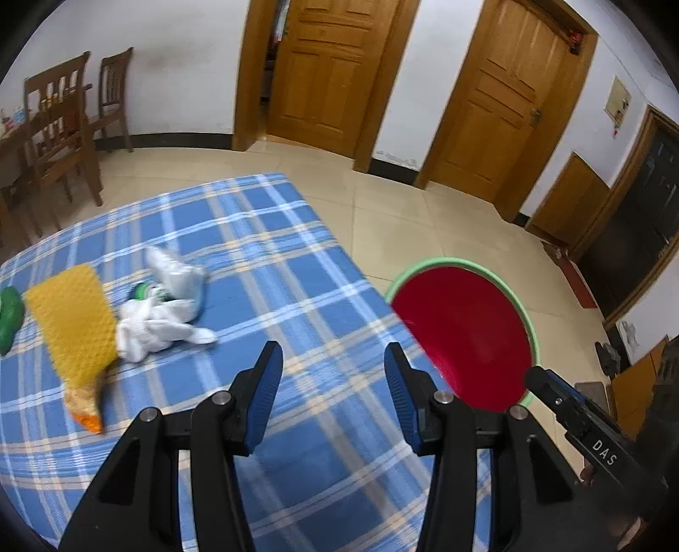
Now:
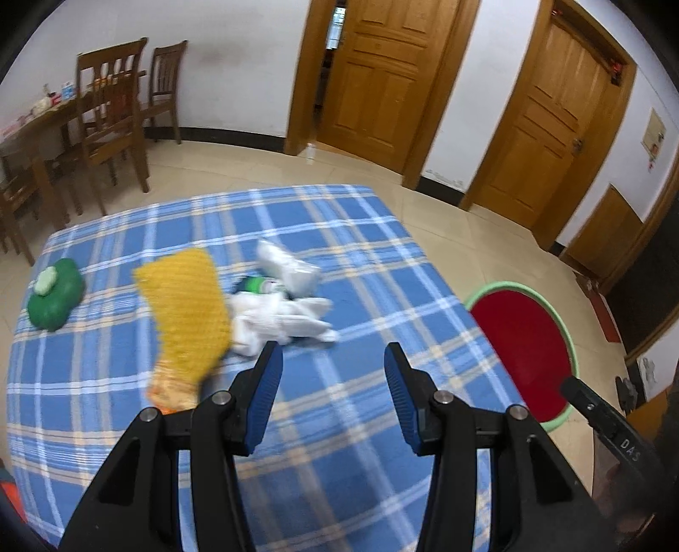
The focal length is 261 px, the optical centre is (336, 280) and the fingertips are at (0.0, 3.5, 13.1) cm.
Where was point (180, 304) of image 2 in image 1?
[59, 319]
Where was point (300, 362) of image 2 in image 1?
[181, 366]
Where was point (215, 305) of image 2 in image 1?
[97, 317]
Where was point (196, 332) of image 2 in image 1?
[78, 344]
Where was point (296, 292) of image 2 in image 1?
[175, 294]
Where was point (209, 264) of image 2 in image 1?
[95, 277]
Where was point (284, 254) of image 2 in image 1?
[165, 258]
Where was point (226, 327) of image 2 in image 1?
[111, 335]
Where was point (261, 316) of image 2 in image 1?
[132, 322]
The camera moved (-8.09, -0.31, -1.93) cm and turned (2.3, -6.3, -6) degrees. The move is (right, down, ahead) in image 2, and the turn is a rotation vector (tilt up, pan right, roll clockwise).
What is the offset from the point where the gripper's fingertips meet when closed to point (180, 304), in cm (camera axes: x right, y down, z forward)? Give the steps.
Match in image 1: (59, 319)
Lens distortion: too large to triangulate
Depth: about 13.1 cm
Right of the camera: about -9.0 cm
Down from the camera: about 1.3 cm
From the fingertips = (right, down, depth) - fingertips = (-9.0, 1.3, 13.1) - (0.0, 3.5, 13.1) = (-9.0, -2.2, 0.0) cm
Would the fingertips close on that exact spot? no
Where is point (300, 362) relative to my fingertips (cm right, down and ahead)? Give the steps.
Match in image 1: (181, 366)
Lens distortion: too large to triangulate
Depth: about 20.4 cm
Right of the camera: about -3.0 cm
Down from the camera: about 6.6 cm
From the fingertips = (right, down, depth) - fingertips = (-3.0, 6.6, 20.4) - (0.0, 3.5, 13.1) = (-3.0, 3.1, 7.3) cm
Would the fingertips close on that exact spot? no
